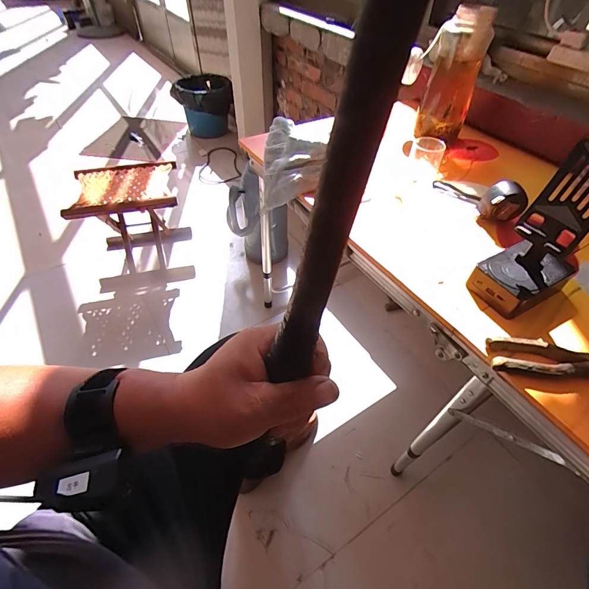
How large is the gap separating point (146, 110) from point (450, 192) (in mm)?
2196

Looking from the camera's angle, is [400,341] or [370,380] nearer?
[370,380]

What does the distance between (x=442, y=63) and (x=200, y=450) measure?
86.8cm

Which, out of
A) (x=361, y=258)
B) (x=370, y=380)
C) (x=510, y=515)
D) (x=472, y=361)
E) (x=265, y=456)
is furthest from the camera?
(x=370, y=380)

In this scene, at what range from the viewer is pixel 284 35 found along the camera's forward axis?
125.3 cm

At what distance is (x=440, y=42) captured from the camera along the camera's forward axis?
2.211 feet

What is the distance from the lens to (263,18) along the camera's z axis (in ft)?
4.070

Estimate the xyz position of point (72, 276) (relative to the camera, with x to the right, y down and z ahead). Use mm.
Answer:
(-850, -67, 1355)

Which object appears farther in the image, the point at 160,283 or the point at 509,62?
the point at 160,283

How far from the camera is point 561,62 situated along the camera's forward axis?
2.364ft

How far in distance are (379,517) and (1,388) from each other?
762 millimetres

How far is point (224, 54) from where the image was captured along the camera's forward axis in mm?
2379

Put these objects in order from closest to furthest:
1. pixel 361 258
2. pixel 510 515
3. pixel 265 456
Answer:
pixel 361 258, pixel 265 456, pixel 510 515

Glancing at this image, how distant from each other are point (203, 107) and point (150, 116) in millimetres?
582

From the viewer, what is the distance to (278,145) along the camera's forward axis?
2.207 ft

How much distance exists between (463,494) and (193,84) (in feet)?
6.706

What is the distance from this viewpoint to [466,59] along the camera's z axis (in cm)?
65.6

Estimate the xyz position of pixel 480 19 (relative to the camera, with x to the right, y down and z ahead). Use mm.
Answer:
(332, -491, 632)

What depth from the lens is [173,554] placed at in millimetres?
348

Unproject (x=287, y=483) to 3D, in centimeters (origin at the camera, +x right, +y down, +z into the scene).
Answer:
(-1.7, 43.3, 80.9)

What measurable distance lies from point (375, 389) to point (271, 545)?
451mm

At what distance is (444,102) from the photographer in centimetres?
72.3
